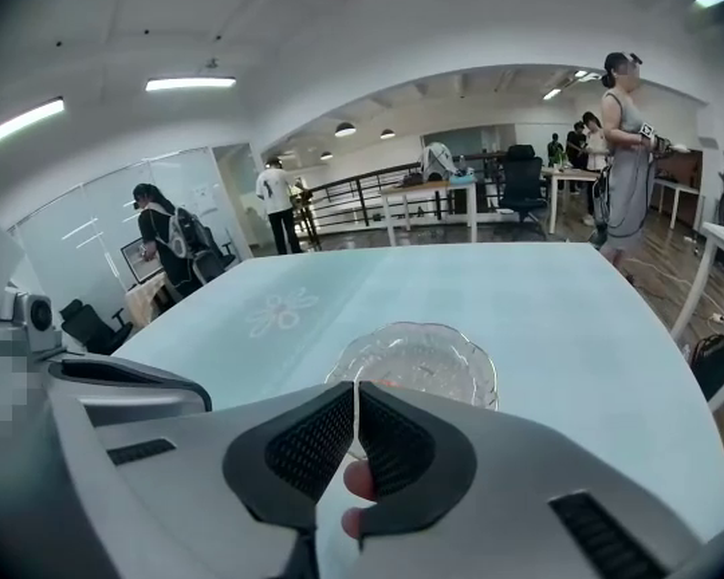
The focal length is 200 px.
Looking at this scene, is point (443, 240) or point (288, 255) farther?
point (443, 240)

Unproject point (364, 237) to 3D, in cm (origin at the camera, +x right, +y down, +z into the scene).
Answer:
(2.9, -77.1, 296.5)

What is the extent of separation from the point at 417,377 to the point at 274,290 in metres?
0.403

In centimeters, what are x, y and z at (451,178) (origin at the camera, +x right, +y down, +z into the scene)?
(82.3, -101.6, 163.0)

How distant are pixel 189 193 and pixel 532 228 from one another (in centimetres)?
462.1

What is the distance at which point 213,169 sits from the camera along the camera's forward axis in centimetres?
251.1

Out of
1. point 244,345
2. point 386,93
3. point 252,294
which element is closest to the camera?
point 244,345

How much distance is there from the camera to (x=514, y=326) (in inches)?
8.49

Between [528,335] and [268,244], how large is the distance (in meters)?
4.329

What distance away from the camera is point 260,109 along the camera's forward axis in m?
2.619

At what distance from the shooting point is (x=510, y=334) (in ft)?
0.684

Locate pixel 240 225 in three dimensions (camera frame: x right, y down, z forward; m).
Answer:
(-2.290, -1.183, 3.392)

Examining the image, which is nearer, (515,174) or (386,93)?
(515,174)

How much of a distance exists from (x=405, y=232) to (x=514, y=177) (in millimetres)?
1512

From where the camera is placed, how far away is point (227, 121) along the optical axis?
2.431 meters

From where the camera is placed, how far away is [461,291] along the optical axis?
0.985ft

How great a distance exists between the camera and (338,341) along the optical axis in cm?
28.0

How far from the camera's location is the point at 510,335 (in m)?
0.207

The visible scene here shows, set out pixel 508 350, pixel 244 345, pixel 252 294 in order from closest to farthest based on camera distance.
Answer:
pixel 508 350 < pixel 244 345 < pixel 252 294

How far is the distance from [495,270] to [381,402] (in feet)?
1.099

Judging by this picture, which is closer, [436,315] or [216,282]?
[436,315]

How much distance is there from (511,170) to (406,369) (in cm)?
268.3

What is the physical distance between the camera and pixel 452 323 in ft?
0.824
